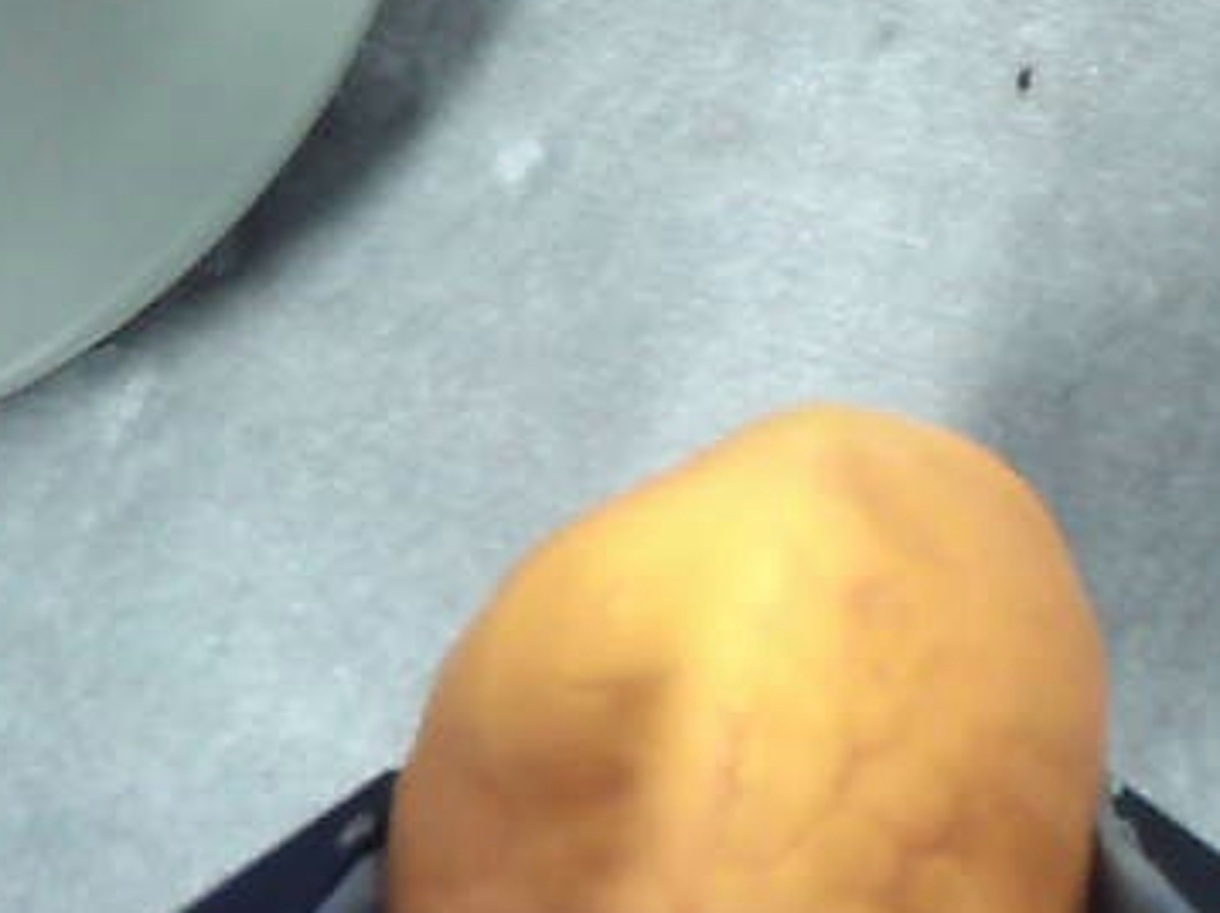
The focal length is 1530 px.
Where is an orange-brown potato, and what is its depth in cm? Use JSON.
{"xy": [741, 829], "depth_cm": 9.2}
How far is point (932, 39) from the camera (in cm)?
25.9
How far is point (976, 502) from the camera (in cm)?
12.0
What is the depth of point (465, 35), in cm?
26.9
